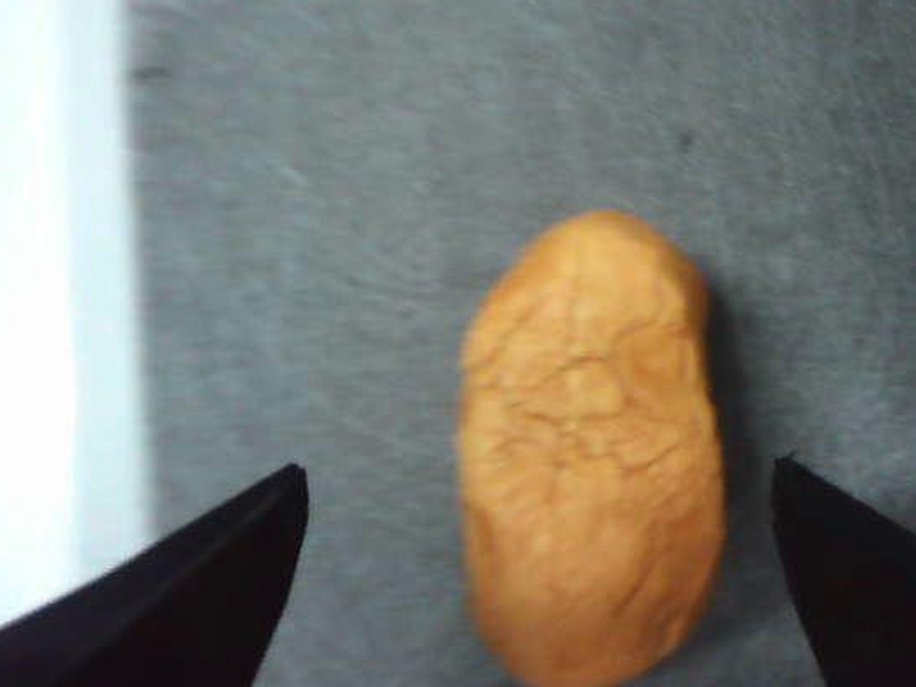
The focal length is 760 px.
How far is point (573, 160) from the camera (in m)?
0.194
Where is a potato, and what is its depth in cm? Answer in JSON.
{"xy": [593, 444], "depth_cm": 13.9}
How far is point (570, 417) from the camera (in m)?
0.141
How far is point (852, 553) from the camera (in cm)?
9.4
